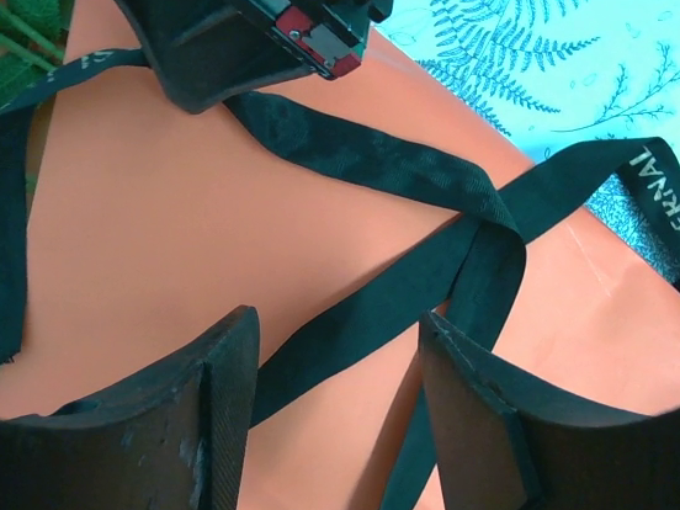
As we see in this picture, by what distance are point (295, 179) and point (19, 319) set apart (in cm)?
11.2

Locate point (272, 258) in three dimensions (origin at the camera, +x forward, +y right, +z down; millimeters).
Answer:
(181, -25, 1)

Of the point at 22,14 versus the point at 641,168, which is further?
the point at 641,168

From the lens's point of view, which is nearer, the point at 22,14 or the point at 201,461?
the point at 201,461

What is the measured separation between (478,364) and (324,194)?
0.10 metres

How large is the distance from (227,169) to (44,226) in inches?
2.65

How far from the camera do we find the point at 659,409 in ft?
0.67

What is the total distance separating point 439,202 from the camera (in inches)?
7.53

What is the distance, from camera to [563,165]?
0.679ft

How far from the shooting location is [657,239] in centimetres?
24.3

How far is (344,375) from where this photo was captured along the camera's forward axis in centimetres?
18.8

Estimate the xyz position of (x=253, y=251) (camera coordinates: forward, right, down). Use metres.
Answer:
(0.180, -0.032, -0.001)

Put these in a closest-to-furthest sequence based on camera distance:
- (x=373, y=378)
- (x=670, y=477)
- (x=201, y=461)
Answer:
(x=670, y=477), (x=201, y=461), (x=373, y=378)

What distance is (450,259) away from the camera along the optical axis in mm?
193

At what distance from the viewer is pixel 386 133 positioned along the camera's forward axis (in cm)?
19.0

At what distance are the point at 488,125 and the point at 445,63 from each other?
56 mm

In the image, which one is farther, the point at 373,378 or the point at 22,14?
the point at 22,14

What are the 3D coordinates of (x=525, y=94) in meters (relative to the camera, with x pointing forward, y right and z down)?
(0.242, 0.093, -0.081)

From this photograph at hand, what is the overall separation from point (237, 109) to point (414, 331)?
0.357 ft

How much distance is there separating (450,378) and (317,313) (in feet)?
0.28

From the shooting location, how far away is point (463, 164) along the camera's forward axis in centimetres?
19.3

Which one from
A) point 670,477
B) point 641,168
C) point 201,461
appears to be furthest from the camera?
point 641,168

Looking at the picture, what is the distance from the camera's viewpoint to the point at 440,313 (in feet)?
0.63
